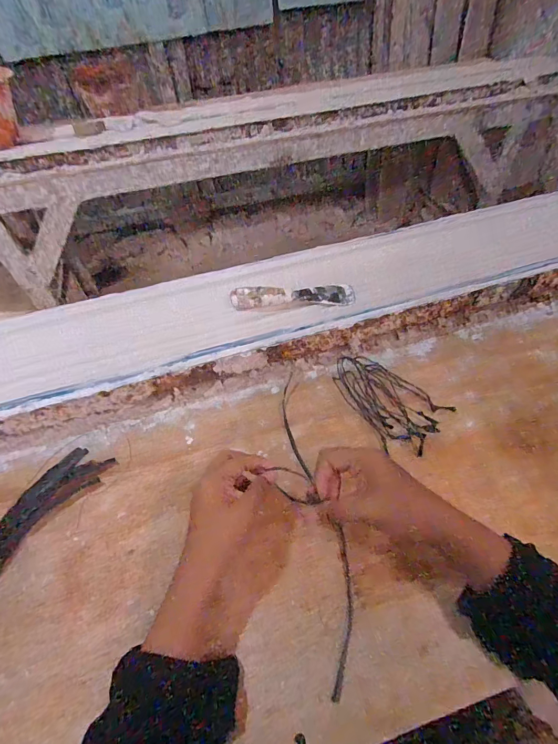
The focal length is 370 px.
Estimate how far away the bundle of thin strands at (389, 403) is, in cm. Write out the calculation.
Opposite edges: (336, 371), (439, 431)
Real span ≈ 15.9 cm
Span in pixels = √((439 - 336)² + (431 - 371)²) = 119 px
Distance from the camera = focal length × real span / span in pixels = 370 × 15.9 / 119 = 49.4 cm
